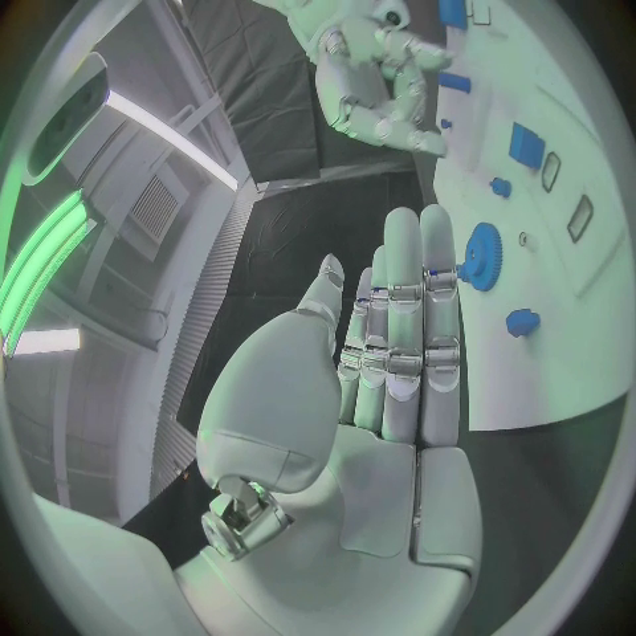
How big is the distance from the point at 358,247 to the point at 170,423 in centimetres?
161.4

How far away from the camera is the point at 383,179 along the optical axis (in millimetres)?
925

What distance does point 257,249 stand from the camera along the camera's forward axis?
1.048 metres

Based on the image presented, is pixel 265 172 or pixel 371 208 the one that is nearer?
pixel 371 208

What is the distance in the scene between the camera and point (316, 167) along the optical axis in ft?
3.463

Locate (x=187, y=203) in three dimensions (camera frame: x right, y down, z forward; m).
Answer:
(-1.501, -1.033, 1.520)

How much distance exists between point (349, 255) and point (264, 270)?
478 mm

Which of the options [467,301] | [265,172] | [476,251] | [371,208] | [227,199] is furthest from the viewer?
[227,199]

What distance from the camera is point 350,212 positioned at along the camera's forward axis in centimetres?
90.7

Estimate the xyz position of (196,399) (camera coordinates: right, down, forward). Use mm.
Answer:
(-740, 380, 872)

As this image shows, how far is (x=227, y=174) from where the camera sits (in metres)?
1.433

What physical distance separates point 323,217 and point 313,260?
236 mm

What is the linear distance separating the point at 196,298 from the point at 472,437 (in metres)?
1.631

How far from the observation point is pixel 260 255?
102.4 cm

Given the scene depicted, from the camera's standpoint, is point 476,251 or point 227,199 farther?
point 227,199

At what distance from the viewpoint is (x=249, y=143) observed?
95.4 centimetres

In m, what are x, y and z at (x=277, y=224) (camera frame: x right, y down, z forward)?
(-0.282, -0.477, 1.057)

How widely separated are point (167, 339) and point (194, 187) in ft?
4.607

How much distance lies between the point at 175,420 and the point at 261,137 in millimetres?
1702

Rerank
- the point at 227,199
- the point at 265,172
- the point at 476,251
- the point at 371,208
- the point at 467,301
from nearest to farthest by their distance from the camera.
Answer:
the point at 476,251 → the point at 467,301 → the point at 371,208 → the point at 265,172 → the point at 227,199

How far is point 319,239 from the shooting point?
0.912m

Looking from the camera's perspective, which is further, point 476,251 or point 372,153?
point 372,153

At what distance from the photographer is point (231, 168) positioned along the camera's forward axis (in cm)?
170.6
